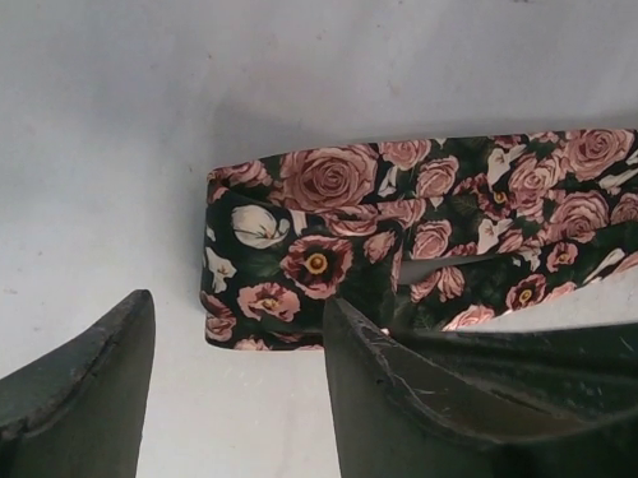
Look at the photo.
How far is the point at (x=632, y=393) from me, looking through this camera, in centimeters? 13.1 centimeters
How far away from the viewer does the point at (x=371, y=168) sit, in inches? 8.3 inches
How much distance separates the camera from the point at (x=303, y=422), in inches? 9.3 inches
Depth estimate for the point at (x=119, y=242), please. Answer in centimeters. 17.4 centimeters
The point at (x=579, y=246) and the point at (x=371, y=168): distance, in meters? 0.118 meters
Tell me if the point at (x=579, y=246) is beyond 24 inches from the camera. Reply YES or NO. NO
